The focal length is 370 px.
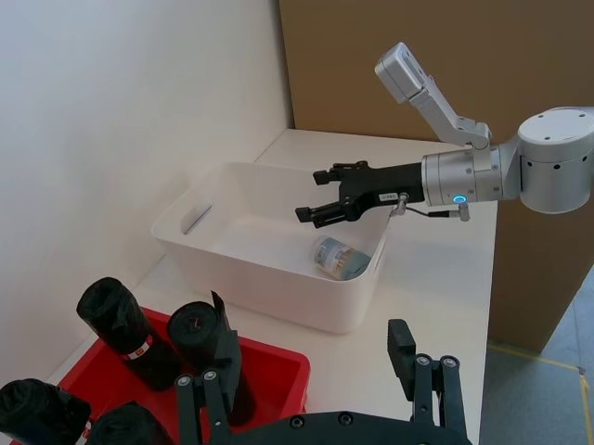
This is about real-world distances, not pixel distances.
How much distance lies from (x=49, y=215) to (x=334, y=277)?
36.8cm

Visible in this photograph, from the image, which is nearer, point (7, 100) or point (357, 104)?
point (7, 100)

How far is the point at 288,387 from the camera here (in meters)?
0.394

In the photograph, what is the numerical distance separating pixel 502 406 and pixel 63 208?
3.646 ft

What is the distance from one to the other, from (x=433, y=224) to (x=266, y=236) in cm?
27.9

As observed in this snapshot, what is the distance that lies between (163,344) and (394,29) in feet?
2.262

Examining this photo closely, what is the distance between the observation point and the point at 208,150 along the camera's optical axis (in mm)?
690

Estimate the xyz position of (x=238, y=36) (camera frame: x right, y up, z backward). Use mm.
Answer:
(-120, 356, -714)

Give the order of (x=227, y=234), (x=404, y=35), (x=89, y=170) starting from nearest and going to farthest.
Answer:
1. (x=89, y=170)
2. (x=227, y=234)
3. (x=404, y=35)

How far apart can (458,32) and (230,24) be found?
425 mm

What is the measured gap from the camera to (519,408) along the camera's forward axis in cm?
96.0

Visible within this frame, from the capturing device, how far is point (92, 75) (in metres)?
0.455

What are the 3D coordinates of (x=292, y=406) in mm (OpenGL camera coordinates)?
(-6, -171, -329)

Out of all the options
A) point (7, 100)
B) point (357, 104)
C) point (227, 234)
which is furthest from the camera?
point (357, 104)

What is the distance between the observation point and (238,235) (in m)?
0.637

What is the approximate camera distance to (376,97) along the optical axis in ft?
2.672

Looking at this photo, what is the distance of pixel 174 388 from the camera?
426 millimetres

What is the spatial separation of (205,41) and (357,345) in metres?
0.552

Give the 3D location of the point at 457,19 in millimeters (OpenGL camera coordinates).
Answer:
(288, 362, -660)

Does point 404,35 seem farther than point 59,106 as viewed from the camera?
Yes

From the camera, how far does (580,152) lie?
0.311 m

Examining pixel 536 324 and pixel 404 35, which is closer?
pixel 404 35

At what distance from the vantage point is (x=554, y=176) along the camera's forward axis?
32.8 cm
